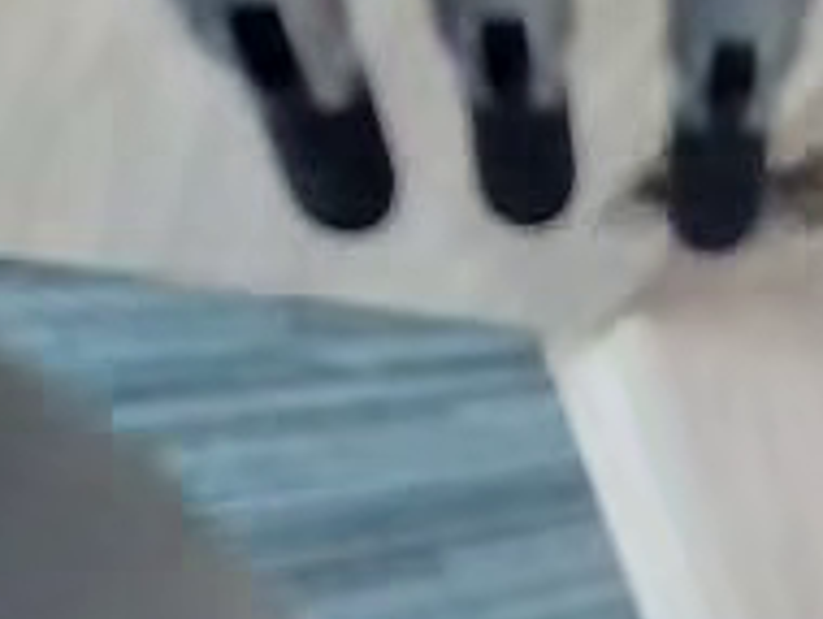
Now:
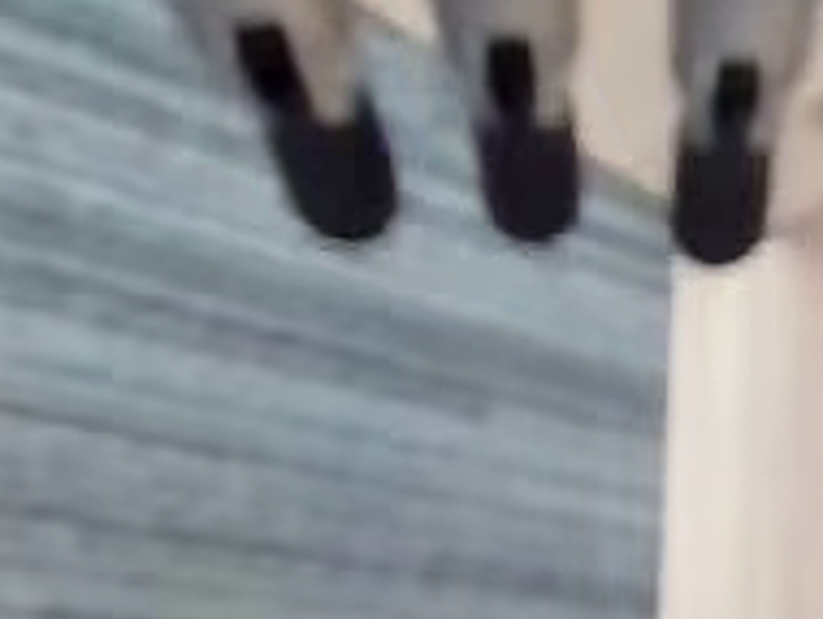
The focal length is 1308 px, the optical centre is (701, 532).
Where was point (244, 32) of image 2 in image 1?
on the gripper
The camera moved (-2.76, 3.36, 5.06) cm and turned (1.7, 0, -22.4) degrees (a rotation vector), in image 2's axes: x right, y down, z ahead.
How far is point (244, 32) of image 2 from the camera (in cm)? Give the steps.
In image 1: it moves with the camera, so can't triangulate
Estimated depth ≈ 12.7 cm
